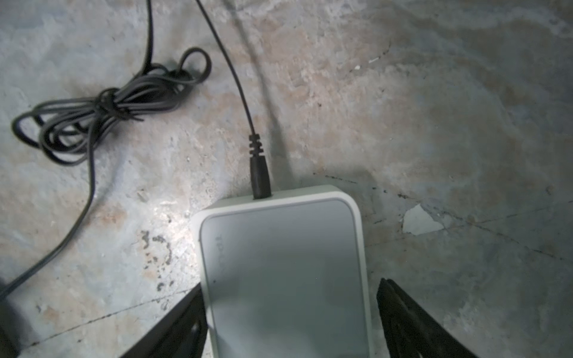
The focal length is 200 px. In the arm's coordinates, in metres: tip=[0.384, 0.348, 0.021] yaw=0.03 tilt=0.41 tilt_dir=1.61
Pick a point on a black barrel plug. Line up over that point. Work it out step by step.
Black barrel plug: at (260, 177)
Going straight down, the gripper lands at: (292, 291)
Error right in the image ≈ -0.014 m
Error up in the image ≈ 0.050 m
Image right, in the arm's axes = (cos(yaw), sin(yaw)) = (cos(0.03), sin(0.03)) = (1.000, 0.030)
Image up, in the arm's axes = (-sin(yaw), cos(yaw)) = (-0.030, 1.000)
Move = error right × image right + error up × image up = -0.014 × (1.000, 0.030) + 0.050 × (-0.030, 1.000) = (-0.015, 0.050) m
Goal = tip + move = (0.384, 0.348) + (-0.015, 0.050) = (0.369, 0.398) m
Distance to move = √((-0.015)² + 0.050²) = 0.052 m
Lined up to begin with (within 0.02 m)? 0.052 ≥ 0.02, so no
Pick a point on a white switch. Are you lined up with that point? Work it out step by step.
White switch: at (272, 242)
Going straight down, the gripper lands at: (292, 291)
Error right in the image ≈ -0.007 m
Error up in the image ≈ 0.026 m
Image right, in the arm's axes = (cos(yaw), sin(yaw)) = (cos(0.03), sin(0.03)) = (1.000, 0.030)
Image up, in the arm's axes = (-sin(yaw), cos(yaw)) = (-0.030, 1.000)
Move = error right × image right + error up × image up = -0.007 × (1.000, 0.030) + 0.026 × (-0.030, 1.000) = (-0.008, 0.026) m
Goal = tip + move = (0.384, 0.348) + (-0.008, 0.026) = (0.376, 0.374) m
Distance to move = √((-0.008)² + 0.026²) = 0.027 m
Lined up (within 0.02 m)? 0.027 ≥ 0.02, so no
